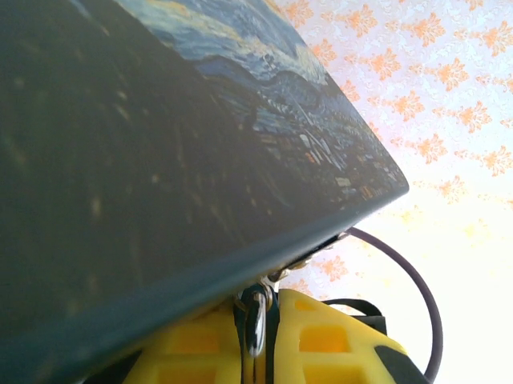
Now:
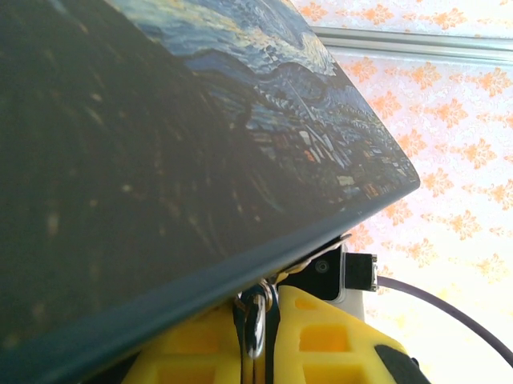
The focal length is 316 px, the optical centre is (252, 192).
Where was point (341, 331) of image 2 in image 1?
on the gripper
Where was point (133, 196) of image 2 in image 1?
moved
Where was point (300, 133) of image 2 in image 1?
moved
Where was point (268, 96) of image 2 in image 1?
moved
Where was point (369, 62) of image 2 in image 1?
out of view
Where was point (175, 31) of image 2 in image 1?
moved
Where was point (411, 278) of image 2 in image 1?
hidden
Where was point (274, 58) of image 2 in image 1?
moved
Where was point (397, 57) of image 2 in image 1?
out of view
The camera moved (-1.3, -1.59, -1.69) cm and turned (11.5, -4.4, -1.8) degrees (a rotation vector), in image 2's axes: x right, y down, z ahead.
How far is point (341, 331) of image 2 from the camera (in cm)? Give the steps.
Same point in image 1: it moves with the camera, so can't triangulate
Depth ≈ 6.8 cm
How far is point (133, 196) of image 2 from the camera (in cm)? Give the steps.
Same point in image 1: it moved, so can't triangulate
Depth ≈ 4.8 cm
